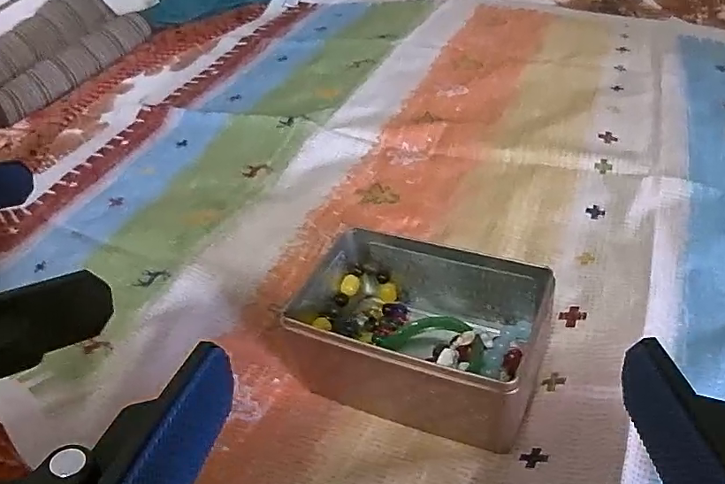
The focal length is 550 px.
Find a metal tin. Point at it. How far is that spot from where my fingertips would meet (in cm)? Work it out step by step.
Where the fingertips would meet: pixel (440, 358), depth ≈ 12.9 cm
Metal tin: pixel (479, 290), depth ≈ 35.0 cm
Forward = object depth − fingertip depth = 35.0 − 12.9 = 22.1 cm
Right of the fingertips ≈ 2.7 cm
Down from the fingertips ≈ 1.7 cm
Straight-line distance = √(forward² + right² + down²) = √(22.1² + 2.7² + 1.7²) = 22.3 cm
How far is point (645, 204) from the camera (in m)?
0.44
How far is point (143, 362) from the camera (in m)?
0.34
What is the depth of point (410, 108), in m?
0.60
